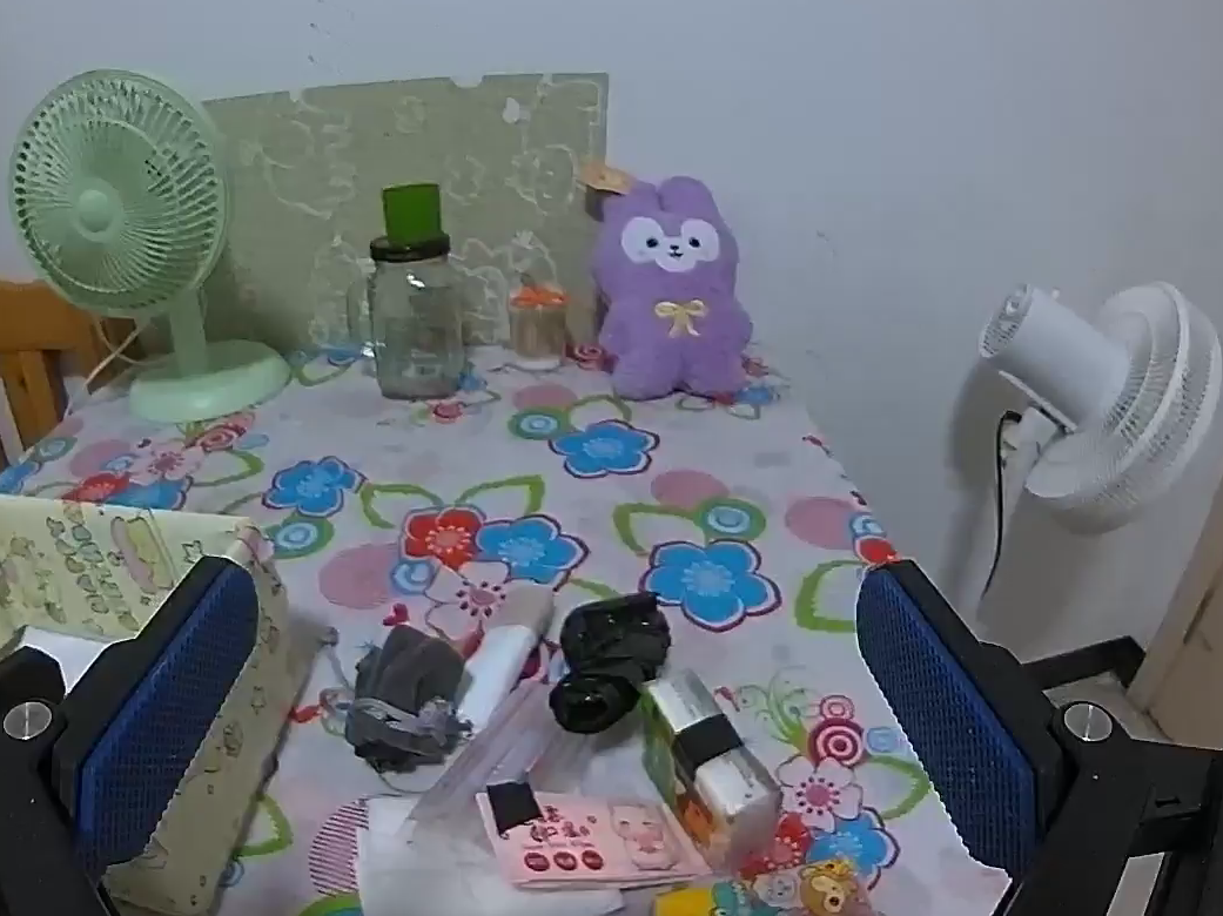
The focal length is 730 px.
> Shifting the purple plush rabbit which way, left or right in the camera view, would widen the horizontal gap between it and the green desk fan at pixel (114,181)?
right
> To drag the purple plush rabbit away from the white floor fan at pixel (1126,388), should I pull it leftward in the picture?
yes
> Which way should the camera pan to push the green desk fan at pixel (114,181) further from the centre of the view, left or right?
right
